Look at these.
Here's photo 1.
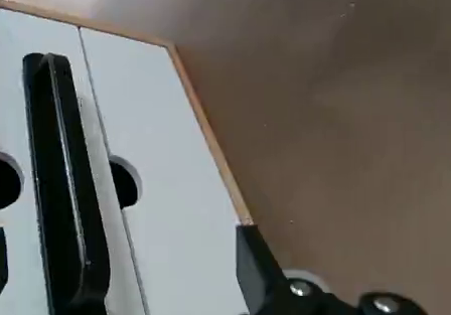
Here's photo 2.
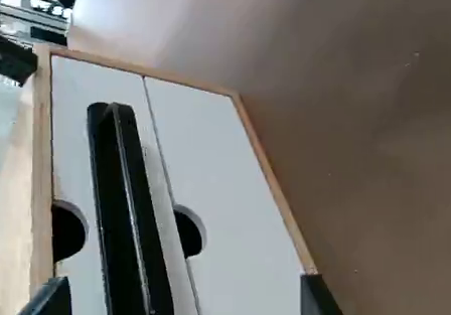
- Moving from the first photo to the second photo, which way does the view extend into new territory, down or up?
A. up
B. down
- A. up
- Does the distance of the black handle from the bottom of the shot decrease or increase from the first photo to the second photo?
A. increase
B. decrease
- B. decrease
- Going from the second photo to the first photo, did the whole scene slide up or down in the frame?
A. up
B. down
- A. up
